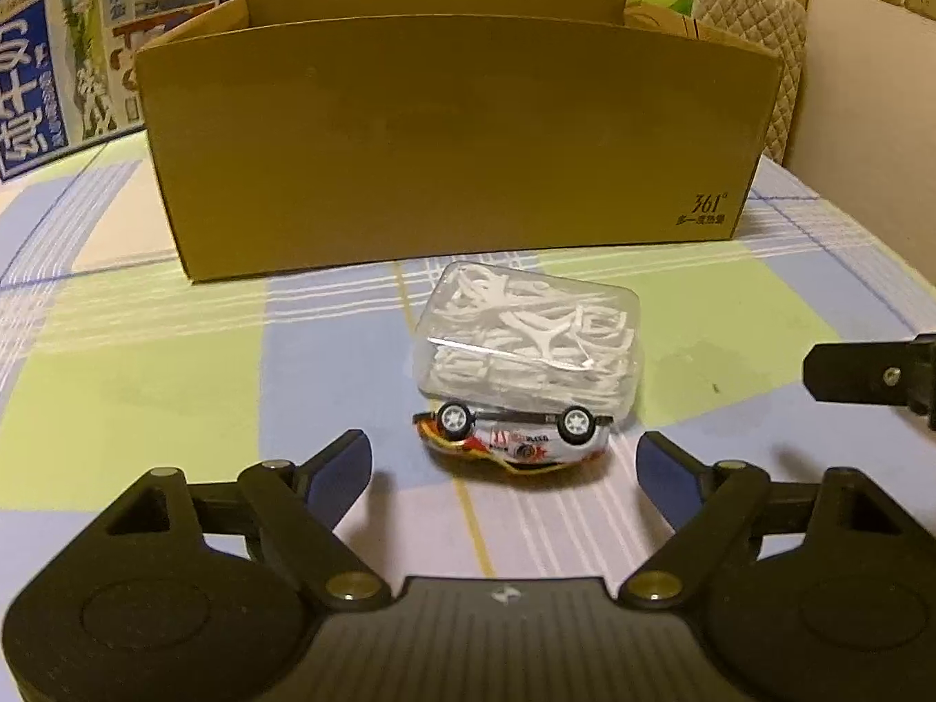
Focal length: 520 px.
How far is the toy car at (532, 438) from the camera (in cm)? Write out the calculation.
Physical size: about 6.0 cm
Endpoints: (420, 434), (607, 441)
Size in pixels = sqrt((607 - 420)^2 + (441 - 434)^2) = 187 px
Distance = focal length * physical size / size in pixels = 520 * 6.0 / 187 = 16.7 cm
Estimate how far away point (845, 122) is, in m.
0.753
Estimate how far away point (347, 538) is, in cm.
14.9
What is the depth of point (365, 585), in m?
0.060
